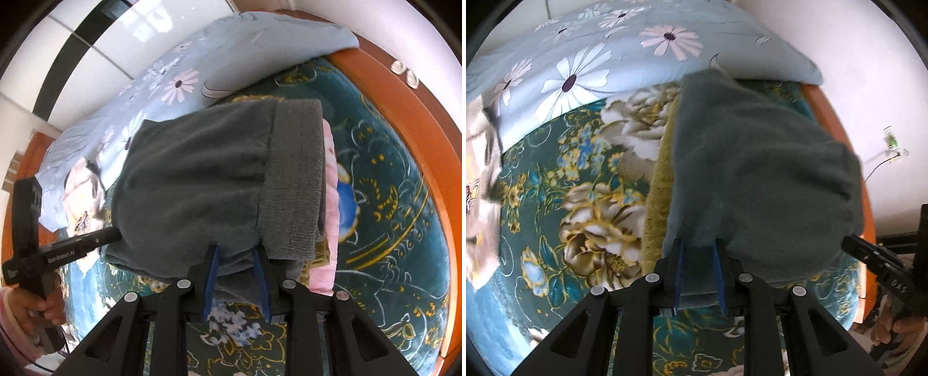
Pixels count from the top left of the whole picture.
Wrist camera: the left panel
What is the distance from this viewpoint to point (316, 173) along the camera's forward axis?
9.7 centimetres

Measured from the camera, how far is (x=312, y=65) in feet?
0.855

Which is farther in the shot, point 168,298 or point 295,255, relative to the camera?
point 295,255

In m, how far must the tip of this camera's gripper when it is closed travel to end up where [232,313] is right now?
0.143

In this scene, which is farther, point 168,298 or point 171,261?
point 171,261

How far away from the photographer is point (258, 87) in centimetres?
30.5

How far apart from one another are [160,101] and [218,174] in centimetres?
36.0

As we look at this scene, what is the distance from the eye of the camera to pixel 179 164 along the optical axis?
0.145 meters

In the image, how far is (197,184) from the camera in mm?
138

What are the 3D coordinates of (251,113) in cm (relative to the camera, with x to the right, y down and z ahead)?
(1.4, -6.4, 12.1)

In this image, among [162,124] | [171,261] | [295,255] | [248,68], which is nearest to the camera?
[295,255]

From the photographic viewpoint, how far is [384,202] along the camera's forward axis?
16.1 cm

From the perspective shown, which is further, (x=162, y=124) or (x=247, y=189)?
(x=162, y=124)

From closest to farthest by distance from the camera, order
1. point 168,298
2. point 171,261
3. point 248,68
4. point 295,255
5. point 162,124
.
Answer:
point 168,298, point 295,255, point 171,261, point 162,124, point 248,68

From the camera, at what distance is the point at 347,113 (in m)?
0.209

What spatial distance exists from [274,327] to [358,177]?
0.219 m

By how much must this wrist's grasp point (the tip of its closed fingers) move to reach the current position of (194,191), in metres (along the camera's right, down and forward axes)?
(-0.031, -0.043, 0.008)

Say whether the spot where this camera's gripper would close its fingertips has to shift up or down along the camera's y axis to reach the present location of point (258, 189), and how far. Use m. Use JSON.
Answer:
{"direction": "up", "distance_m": 0.043}

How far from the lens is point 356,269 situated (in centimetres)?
15.9

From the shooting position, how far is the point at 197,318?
6.2 centimetres

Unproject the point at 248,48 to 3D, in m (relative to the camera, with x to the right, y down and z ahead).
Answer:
(0.034, -0.323, 0.275)

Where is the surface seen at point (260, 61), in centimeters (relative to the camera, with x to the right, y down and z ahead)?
(5.5, -27.7, 27.3)

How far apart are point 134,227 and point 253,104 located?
158mm

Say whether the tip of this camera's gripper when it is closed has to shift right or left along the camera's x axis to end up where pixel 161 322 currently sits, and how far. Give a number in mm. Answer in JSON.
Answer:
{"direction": "left", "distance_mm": 28}

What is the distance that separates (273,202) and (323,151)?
0.046 m

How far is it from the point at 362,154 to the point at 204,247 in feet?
0.744

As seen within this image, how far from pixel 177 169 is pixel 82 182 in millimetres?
637
